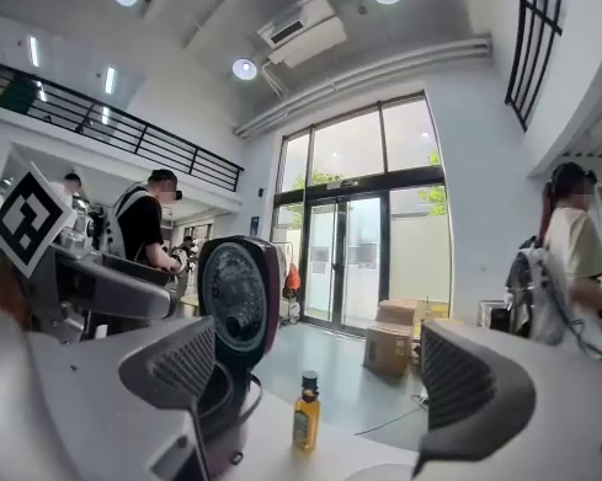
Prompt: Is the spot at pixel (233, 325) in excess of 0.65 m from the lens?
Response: No.

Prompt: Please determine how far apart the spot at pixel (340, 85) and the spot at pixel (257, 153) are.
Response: 2.70 m.

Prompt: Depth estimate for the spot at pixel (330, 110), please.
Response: 3.51 m.

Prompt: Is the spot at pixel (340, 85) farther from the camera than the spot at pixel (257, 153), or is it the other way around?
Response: The spot at pixel (257, 153).

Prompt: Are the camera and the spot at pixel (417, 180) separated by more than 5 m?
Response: No.

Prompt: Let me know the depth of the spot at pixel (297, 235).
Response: 3.85 m.

